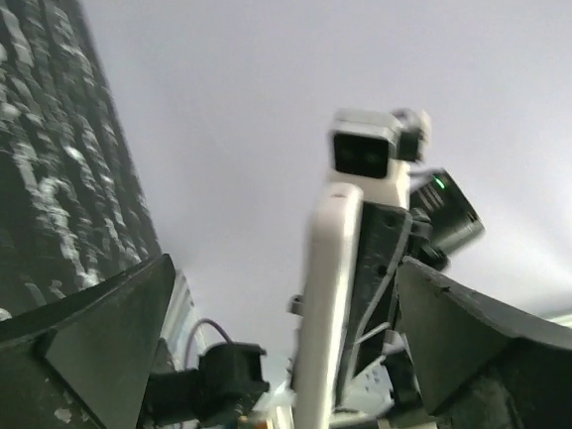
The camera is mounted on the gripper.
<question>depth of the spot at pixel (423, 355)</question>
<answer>Close to 117 millimetres.</answer>
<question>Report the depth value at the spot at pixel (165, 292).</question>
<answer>Estimated at 143 millimetres.</answer>
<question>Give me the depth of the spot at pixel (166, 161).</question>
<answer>Its depth is about 710 millimetres.</answer>
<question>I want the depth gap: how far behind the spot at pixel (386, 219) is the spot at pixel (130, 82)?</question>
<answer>It's 422 millimetres deeper.</answer>
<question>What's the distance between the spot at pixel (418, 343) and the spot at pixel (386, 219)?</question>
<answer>About 128 millimetres apart.</answer>
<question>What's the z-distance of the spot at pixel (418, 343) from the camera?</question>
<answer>About 121 millimetres.</answer>
